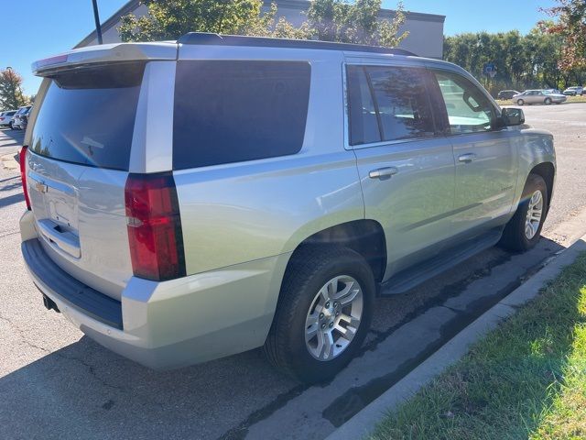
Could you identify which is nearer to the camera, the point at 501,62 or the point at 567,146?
the point at 567,146

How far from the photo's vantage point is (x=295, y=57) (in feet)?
9.53

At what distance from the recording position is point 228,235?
2432mm

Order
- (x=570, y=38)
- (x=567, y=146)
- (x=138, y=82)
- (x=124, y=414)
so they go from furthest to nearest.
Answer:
1. (x=570, y=38)
2. (x=567, y=146)
3. (x=124, y=414)
4. (x=138, y=82)

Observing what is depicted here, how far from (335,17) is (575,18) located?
878 cm

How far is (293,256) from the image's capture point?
2.89 m

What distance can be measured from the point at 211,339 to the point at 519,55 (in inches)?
3005

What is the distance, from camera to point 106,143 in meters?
2.50

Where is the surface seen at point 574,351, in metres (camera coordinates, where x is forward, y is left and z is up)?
(2.95, -1.72, -0.80)

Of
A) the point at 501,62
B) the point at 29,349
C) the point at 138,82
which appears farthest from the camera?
the point at 501,62

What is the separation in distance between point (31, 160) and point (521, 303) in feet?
12.3

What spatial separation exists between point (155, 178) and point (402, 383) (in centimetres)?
184

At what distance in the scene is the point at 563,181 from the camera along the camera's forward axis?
877cm

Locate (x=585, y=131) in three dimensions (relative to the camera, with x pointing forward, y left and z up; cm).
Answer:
(1700, -1028, 311)

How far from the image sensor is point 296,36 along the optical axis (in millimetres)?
18250

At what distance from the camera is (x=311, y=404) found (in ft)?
9.64

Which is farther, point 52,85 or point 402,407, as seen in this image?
point 52,85

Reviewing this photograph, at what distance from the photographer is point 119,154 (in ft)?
7.87

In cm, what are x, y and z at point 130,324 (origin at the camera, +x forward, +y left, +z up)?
(233, 78, -50)

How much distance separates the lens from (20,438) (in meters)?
2.67

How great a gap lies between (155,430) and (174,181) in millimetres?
1461

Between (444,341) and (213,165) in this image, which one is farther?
(444,341)

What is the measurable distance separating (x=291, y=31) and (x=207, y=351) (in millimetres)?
17479
